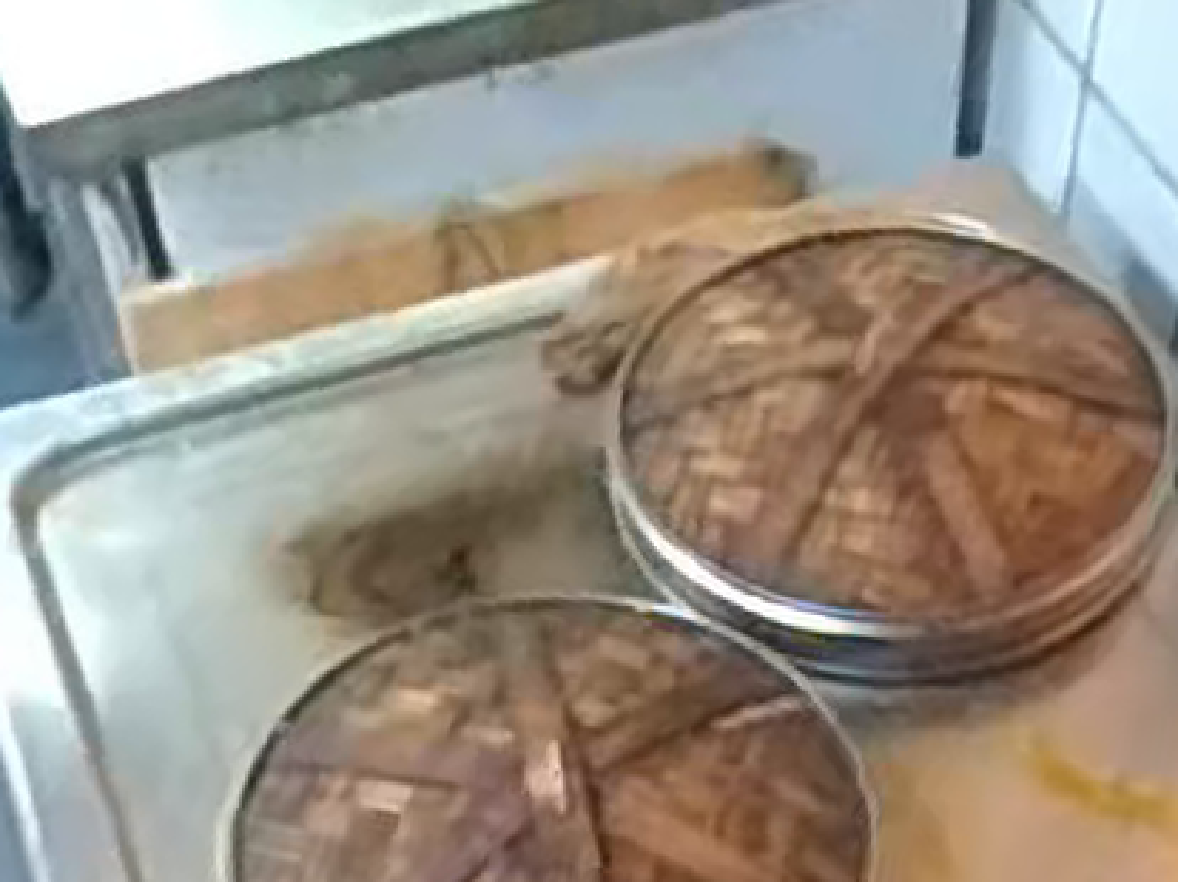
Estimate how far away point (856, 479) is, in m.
1.103
